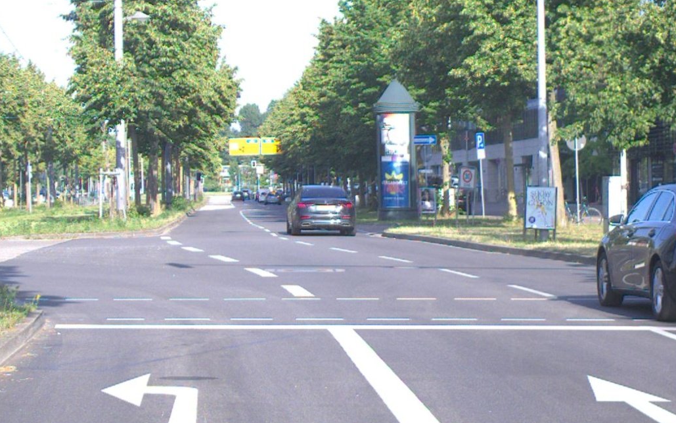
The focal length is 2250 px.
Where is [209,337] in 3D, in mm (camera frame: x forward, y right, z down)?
(21035, -1199, 1171)

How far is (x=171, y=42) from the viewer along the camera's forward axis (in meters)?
76.6

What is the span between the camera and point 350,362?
18.2 meters

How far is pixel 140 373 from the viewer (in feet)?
56.2

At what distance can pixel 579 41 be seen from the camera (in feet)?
184

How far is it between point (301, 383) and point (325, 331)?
19.1 ft

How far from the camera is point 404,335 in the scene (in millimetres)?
21470

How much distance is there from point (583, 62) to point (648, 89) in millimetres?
1520

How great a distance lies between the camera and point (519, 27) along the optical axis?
56716 millimetres

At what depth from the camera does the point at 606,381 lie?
55.4 ft

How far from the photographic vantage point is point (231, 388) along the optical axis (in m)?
16.1

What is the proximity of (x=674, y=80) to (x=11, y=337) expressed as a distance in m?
23.8

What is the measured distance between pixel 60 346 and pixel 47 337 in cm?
50

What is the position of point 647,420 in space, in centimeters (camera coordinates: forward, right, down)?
(1416, 193, 129)

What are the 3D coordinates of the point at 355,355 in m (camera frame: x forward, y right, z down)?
(18.79, 0.15, 1.19)

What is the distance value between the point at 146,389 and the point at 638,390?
353 centimetres

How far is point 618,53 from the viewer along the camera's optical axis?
49.2m
